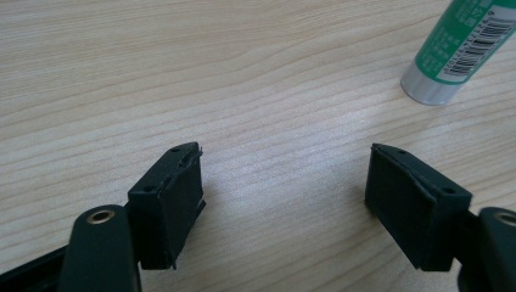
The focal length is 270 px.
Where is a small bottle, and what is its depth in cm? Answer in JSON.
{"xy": [474, 28], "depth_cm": 9.6}
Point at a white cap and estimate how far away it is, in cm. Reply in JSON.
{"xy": [431, 93], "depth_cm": 12.3}
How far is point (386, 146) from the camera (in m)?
0.086
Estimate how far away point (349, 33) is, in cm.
15.5
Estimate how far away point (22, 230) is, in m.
0.099
